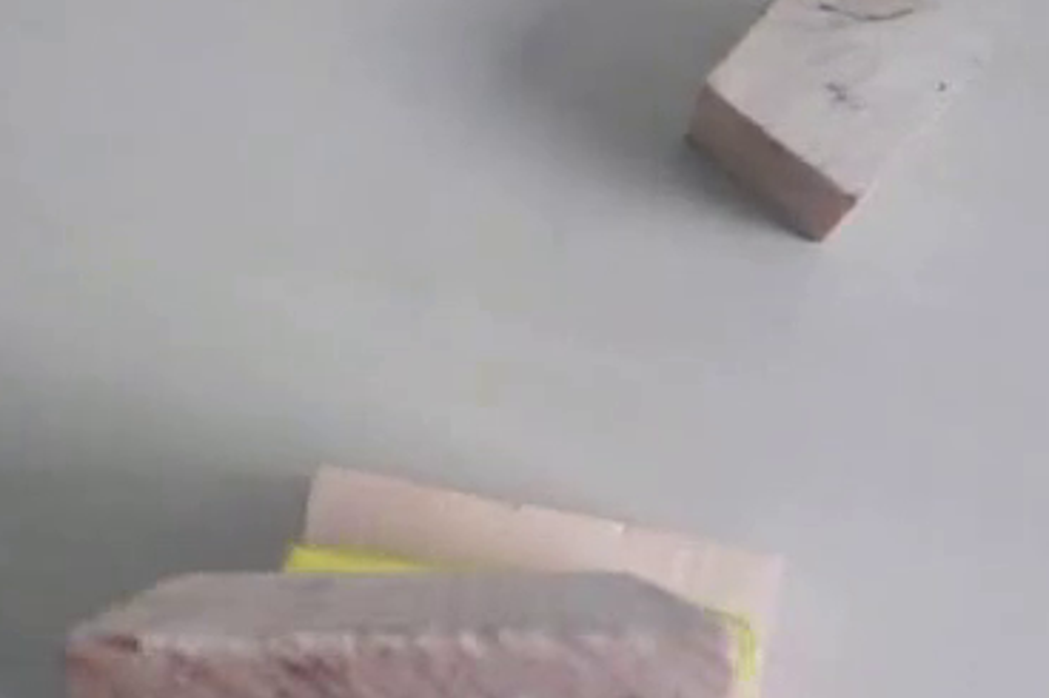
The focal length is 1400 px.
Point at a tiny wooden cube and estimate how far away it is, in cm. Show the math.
Location: (850, 61)
Edges: (756, 24), (901, 144)
Size in pixels = √((901 − 756)² + (144 − 24)²) = 188 px
Actual size ≈ 3.7 cm
Depth = focal length × actual size ÷ size in pixels = 1400 × 3.7 ÷ 188 = 27.6 cm
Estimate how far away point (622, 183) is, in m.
0.32
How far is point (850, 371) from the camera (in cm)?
31.0
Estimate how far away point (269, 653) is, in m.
0.09
